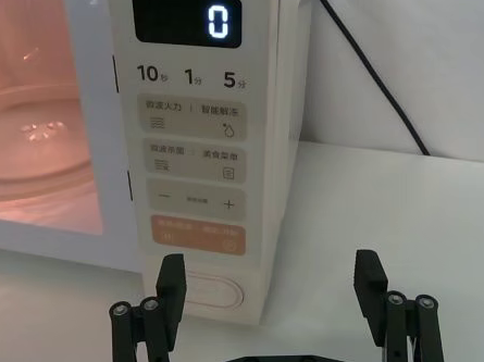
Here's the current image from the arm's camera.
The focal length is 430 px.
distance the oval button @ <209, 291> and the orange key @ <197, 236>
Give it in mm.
I'd say 47 millimeters.
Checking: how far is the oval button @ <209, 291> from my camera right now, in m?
It's 0.280 meters away.
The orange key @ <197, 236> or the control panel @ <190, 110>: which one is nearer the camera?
I'd say the control panel.
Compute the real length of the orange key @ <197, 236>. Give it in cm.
Probably 5.8 centimeters.
